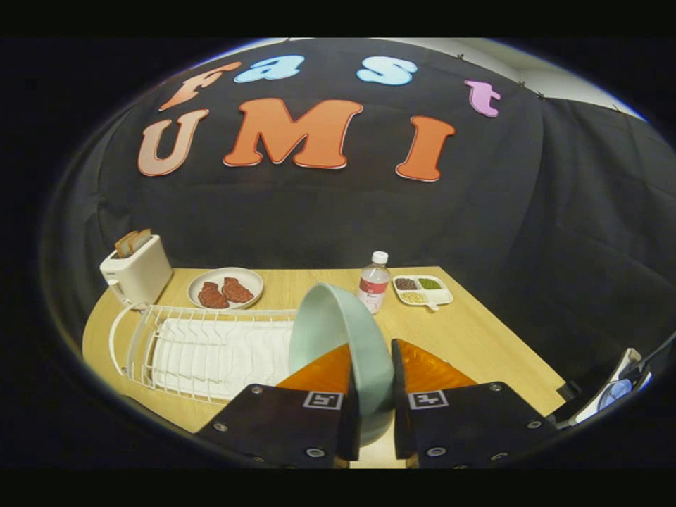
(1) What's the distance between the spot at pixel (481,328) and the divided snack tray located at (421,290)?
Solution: 21.0 centimetres.
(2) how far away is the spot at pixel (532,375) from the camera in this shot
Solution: 29.2 centimetres.
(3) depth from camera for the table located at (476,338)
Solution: 43.7 centimetres.
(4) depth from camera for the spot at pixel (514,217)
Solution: 71.6 centimetres.
